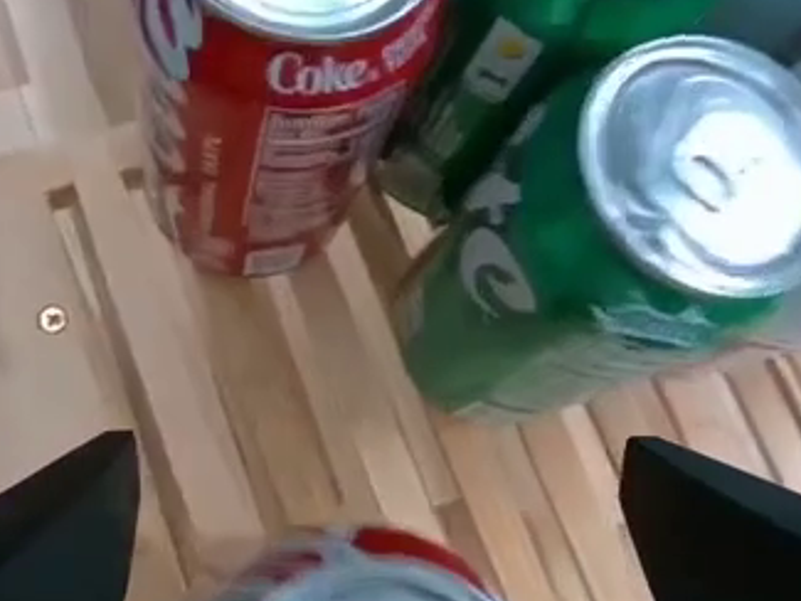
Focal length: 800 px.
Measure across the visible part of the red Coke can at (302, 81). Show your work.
True size ≈ 5.5 cm
Edges: (149, 81), (420, 81)
Size in pixels = 420 − 149 = 271 px
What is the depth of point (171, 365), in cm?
24.6
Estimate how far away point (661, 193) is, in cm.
14.1
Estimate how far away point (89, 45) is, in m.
0.451
